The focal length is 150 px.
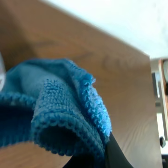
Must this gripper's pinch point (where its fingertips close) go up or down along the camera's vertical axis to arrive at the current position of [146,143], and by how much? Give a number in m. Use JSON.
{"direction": "down", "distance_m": 0.217}

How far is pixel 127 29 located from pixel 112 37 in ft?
0.20

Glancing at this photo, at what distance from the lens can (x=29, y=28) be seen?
22.3 cm

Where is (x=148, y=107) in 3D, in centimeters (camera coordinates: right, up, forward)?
(31.0, -11.1, 70.1)

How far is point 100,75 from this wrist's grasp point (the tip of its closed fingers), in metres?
0.28

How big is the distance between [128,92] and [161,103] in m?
0.73

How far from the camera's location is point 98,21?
384 millimetres

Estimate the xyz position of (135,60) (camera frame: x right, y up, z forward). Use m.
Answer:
(0.211, 0.095, 0.610)

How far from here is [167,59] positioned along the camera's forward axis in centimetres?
113.4

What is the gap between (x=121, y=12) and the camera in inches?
14.19

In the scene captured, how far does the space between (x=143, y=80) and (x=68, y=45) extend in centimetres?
49.6

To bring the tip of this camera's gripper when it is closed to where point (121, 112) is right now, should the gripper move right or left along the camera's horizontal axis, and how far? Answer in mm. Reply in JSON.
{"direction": "right", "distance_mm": 107}

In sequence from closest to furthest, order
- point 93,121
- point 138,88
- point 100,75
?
point 93,121
point 100,75
point 138,88

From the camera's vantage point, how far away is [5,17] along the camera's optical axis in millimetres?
196

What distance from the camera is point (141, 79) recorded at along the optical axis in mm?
656

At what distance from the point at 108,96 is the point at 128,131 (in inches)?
6.29

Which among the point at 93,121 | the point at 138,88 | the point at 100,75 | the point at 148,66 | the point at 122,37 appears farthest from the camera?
the point at 148,66

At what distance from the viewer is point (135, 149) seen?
1.647 feet

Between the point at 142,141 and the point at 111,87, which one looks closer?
the point at 111,87

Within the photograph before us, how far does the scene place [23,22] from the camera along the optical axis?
0.712ft

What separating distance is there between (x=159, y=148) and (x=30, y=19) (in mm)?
869

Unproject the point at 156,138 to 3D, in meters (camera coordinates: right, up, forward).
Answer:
(0.390, -0.291, 0.774)

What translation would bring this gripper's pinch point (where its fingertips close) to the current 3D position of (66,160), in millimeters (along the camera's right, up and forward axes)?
(-35, -92, 156)

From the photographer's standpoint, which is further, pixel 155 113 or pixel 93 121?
pixel 155 113

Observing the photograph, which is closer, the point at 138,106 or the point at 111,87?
the point at 111,87

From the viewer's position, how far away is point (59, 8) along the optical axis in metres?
0.28

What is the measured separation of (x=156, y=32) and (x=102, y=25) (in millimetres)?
249
